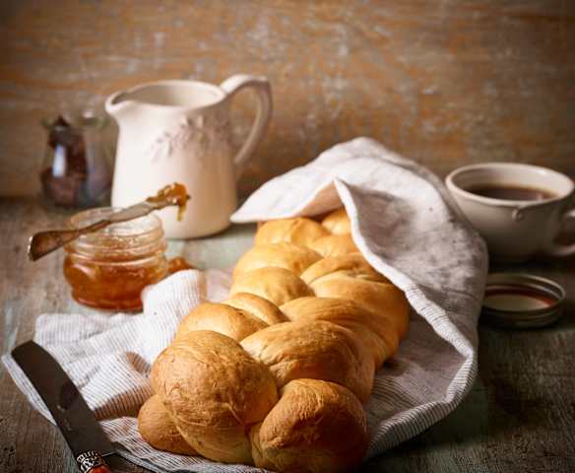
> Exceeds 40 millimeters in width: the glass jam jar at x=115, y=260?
Yes.
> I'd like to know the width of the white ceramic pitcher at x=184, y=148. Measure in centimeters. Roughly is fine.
About 16 centimeters.
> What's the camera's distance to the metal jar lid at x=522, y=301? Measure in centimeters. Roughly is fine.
About 118 centimeters.
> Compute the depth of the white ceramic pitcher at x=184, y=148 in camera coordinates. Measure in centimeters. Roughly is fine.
About 129 centimeters.
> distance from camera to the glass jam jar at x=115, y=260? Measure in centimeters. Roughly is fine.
About 117 centimeters.
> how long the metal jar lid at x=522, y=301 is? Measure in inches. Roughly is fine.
About 3 inches.
